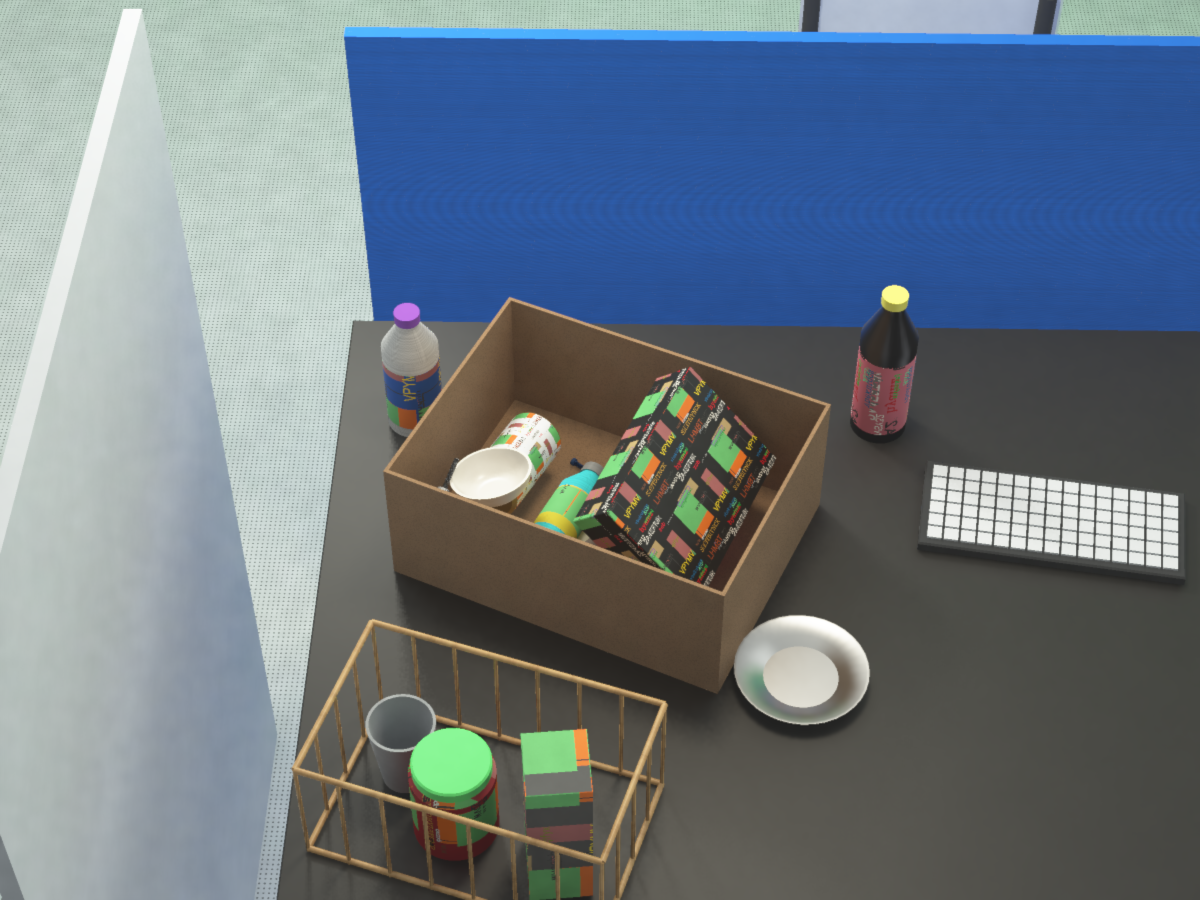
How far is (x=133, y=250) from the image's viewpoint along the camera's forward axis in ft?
7.887

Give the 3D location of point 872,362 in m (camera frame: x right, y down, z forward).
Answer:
(0.315, -0.101, 2.533)

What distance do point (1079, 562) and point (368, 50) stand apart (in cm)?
107.1

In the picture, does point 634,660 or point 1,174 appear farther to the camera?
point 1,174

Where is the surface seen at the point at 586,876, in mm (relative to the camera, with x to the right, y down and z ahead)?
(-13, 424, 2180)

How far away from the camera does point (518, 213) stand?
2.932 m

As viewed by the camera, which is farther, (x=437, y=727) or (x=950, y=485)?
(x=950, y=485)

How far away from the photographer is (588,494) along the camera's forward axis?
246.3 cm

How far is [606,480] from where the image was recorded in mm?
2372

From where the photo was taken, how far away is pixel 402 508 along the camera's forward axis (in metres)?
2.399

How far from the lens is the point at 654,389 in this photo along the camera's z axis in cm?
245.8

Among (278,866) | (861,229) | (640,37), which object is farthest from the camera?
(278,866)

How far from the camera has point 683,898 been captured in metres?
2.207

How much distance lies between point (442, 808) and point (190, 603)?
0.707 meters

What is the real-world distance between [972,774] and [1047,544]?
323mm

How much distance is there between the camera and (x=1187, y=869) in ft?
7.318

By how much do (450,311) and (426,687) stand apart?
0.822 metres
